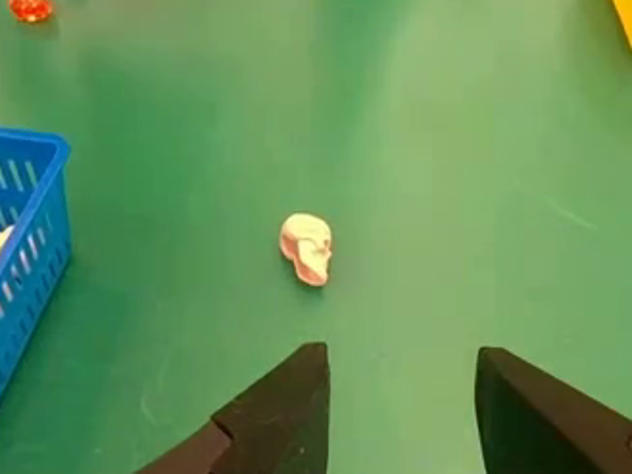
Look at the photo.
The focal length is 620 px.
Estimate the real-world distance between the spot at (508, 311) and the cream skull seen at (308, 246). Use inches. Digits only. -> 3.6
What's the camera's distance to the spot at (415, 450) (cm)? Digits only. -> 23.0
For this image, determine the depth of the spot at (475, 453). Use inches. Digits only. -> 9.0
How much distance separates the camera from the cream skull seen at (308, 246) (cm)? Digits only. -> 26.8
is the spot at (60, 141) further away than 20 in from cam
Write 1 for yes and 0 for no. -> 0
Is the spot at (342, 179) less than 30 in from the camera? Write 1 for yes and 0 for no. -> 1
